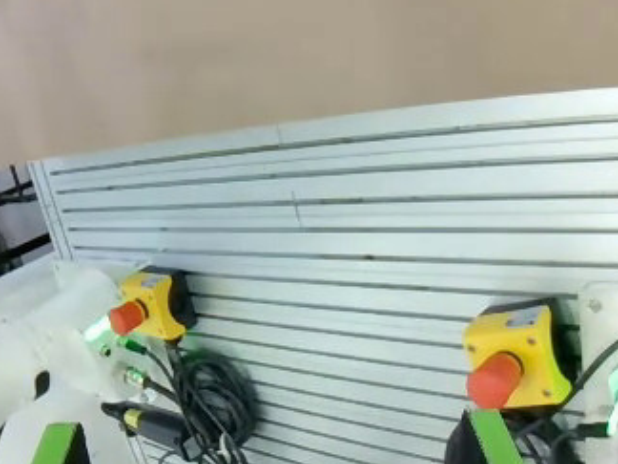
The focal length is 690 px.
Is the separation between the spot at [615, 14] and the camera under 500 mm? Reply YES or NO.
YES
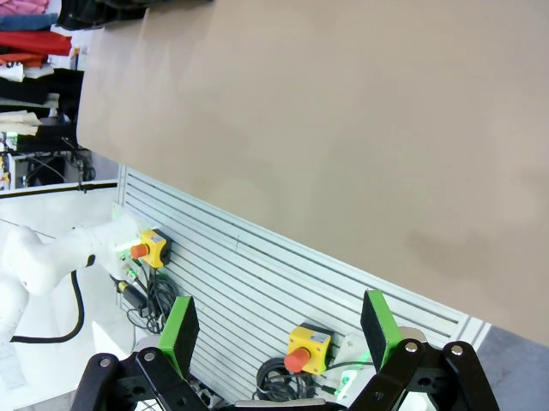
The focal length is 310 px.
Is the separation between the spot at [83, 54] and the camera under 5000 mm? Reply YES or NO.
YES
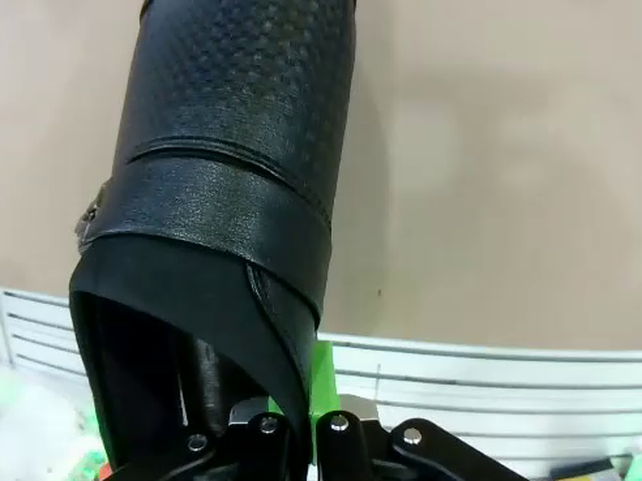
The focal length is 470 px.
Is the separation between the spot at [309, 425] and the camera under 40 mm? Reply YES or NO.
NO
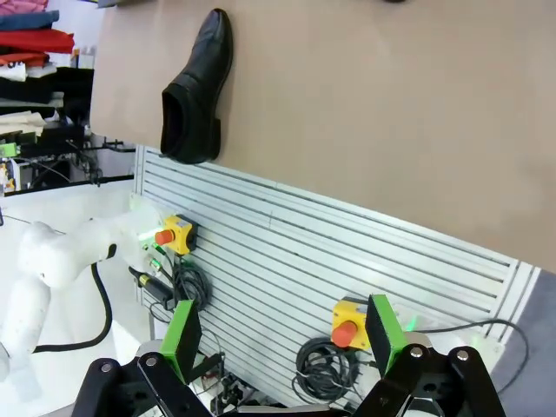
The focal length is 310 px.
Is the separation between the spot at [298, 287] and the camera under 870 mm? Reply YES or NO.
YES
